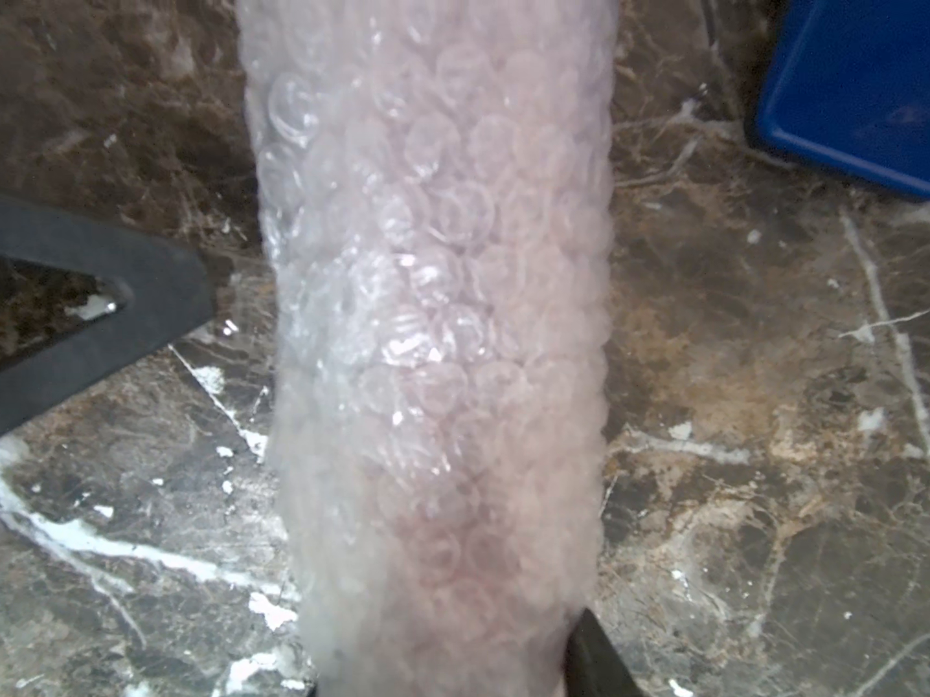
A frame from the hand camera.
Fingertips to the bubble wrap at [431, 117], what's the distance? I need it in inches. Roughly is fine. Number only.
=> 4
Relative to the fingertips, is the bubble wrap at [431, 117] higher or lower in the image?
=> higher
